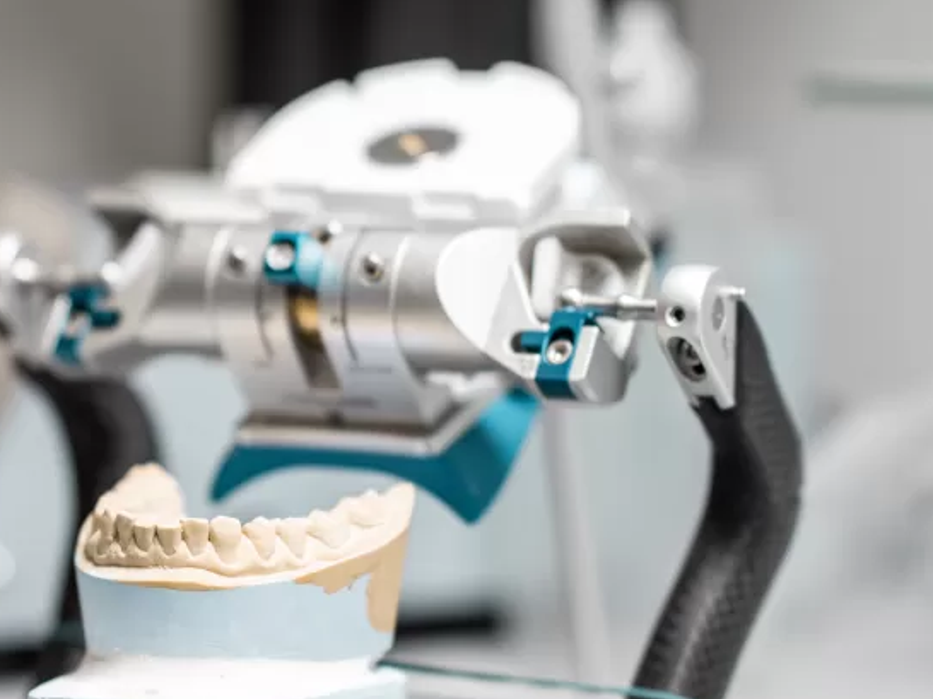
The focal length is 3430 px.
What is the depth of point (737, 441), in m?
0.70
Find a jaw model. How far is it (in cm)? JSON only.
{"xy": [236, 657], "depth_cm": 66.4}
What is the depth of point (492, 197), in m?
0.72
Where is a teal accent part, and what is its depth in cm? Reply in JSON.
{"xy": [431, 474], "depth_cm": 72.5}
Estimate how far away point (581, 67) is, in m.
0.85
